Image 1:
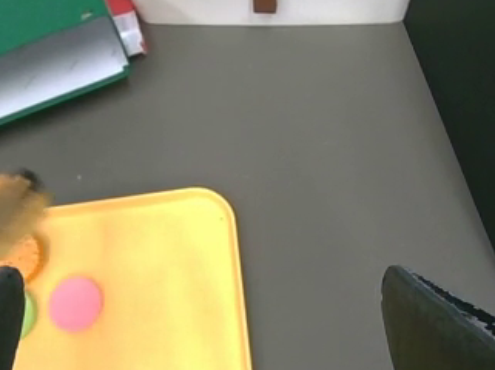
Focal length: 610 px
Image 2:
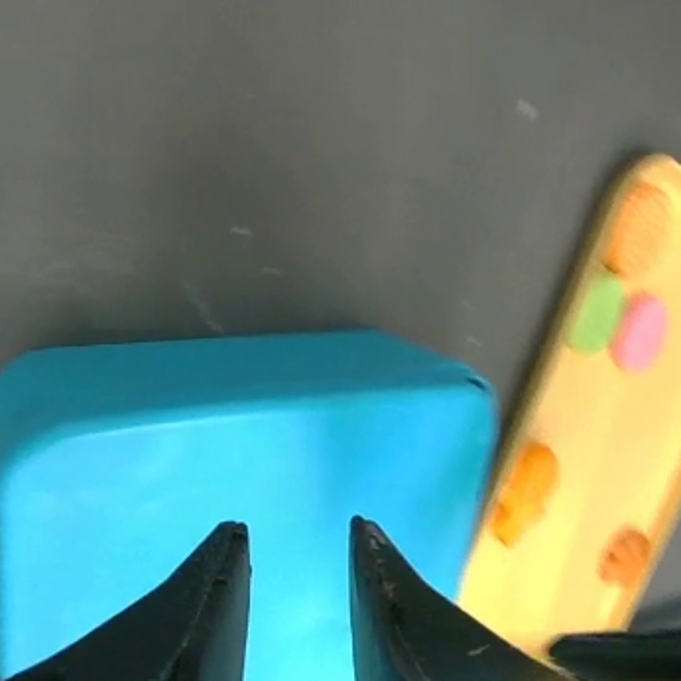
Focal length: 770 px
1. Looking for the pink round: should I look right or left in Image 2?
Right
